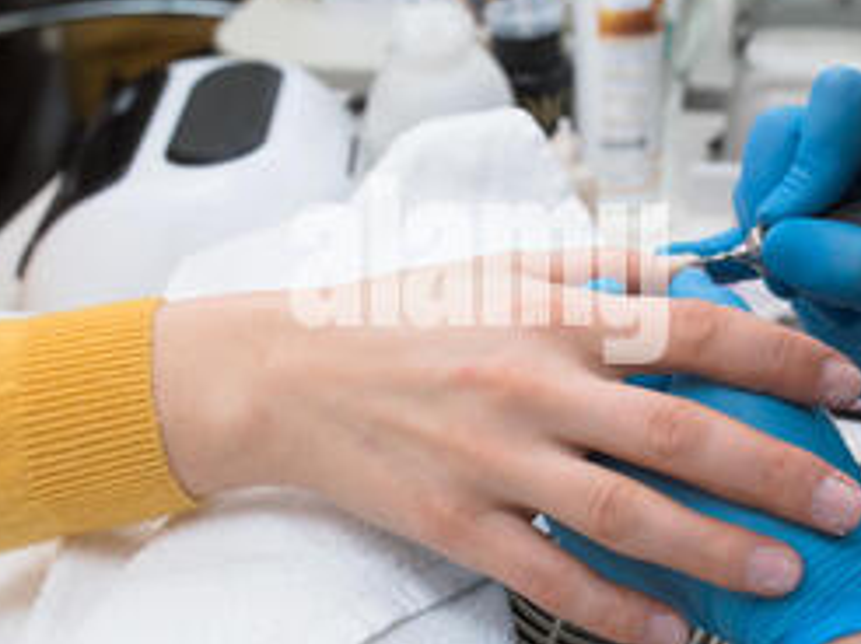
What distance separates the white bottle at column 621, row 40 from the camera? Reply in plain English. Roughly 78.3 cm from the viewpoint.
Find the distance between the white plastic device at column 187, row 176 and the camera. Reply in plain English. The camera is 74.2 cm from the white plastic device at column 187, row 176.
